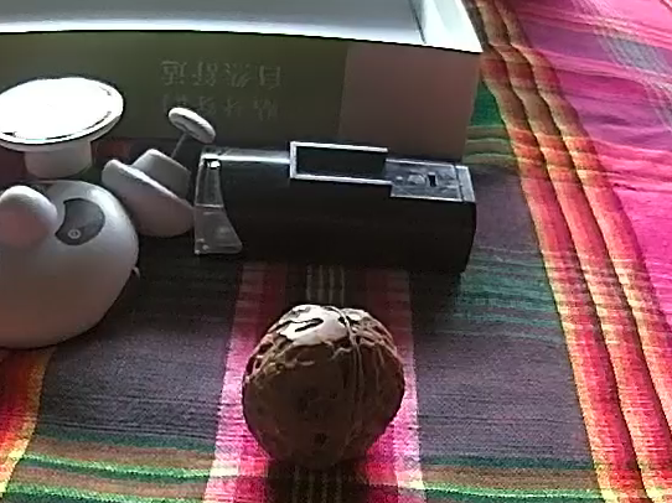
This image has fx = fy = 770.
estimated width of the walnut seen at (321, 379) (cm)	3
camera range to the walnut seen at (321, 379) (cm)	12
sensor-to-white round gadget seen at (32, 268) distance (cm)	16
